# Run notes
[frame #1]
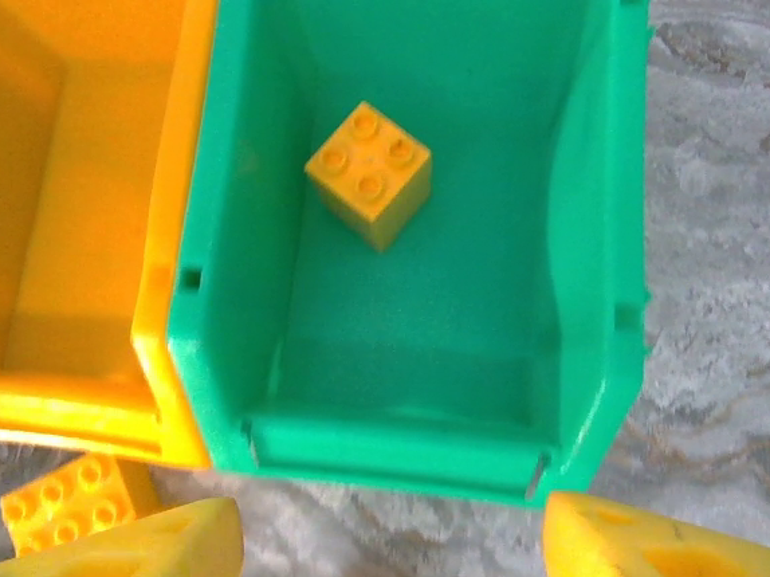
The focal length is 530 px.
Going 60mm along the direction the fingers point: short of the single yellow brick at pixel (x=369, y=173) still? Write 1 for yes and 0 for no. 1
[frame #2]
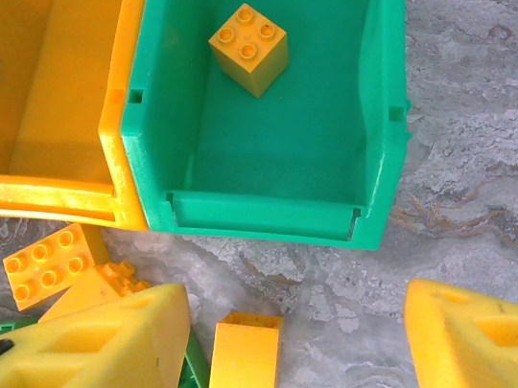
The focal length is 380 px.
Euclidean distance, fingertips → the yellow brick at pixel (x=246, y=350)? 110mm
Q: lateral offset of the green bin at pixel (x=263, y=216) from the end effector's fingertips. 16mm to the left
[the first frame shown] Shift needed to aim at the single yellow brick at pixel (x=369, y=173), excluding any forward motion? 6mm to the left / 42mm up
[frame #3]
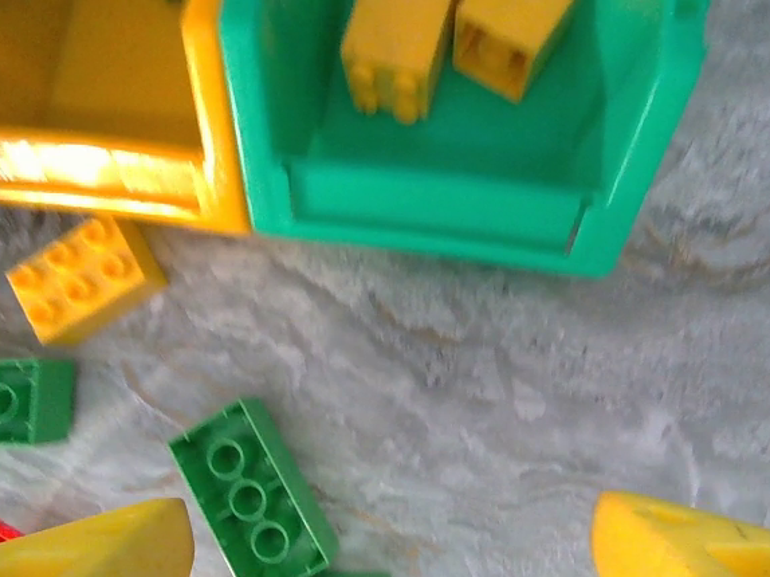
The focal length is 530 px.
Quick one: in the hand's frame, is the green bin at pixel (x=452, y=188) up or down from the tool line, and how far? 41mm up
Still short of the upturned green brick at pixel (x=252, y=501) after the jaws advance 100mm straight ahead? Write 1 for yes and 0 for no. 0
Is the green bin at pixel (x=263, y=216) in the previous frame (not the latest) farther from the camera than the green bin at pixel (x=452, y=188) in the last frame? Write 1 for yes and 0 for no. 1
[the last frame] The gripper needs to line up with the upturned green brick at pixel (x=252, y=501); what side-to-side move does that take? 48mm to the left
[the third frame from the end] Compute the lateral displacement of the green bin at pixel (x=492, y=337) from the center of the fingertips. 41mm to the right
